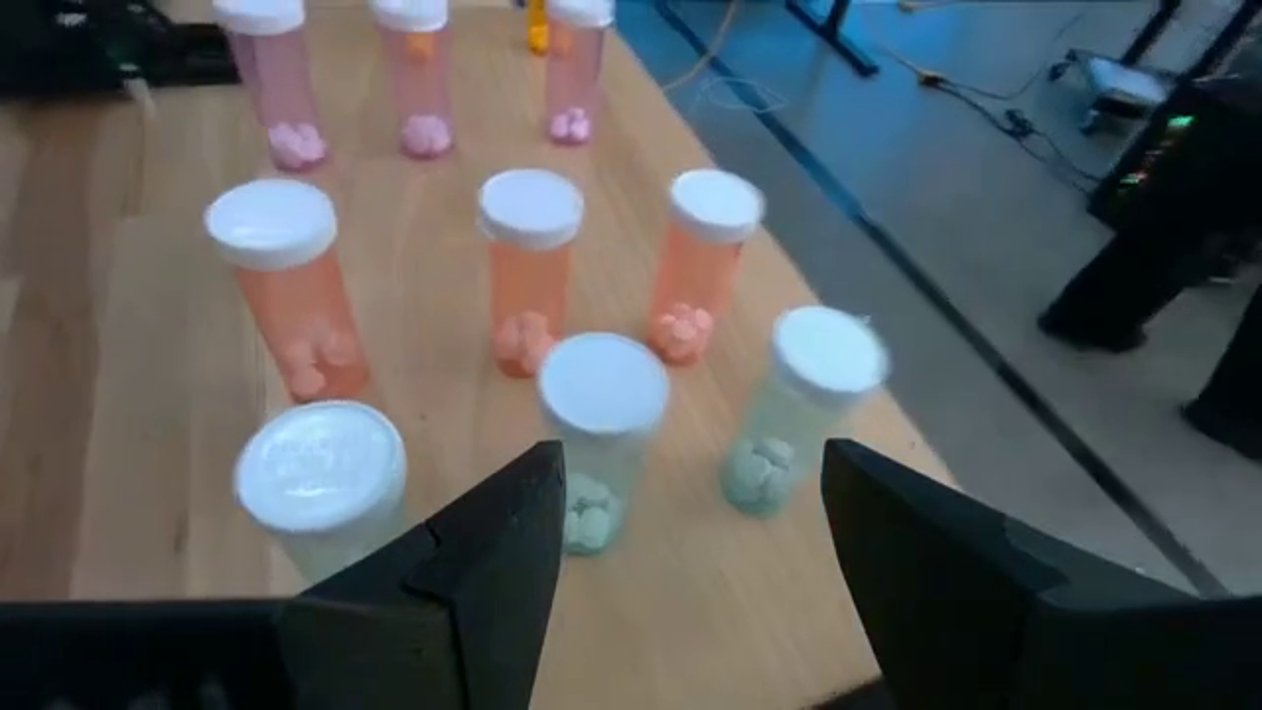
An arrow in the image starts at the orange bottle at (269, 217) and ends at the cap at (716, 200). Ignoring vertical movement, which way does it point, left or right? Format: JSON Answer: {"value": "right"}
Suppose the image is mirrored so that its top and bottom trade places. Is the orange bottle at (269, 217) then on the right or left side? Format: JSON Answer: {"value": "left"}
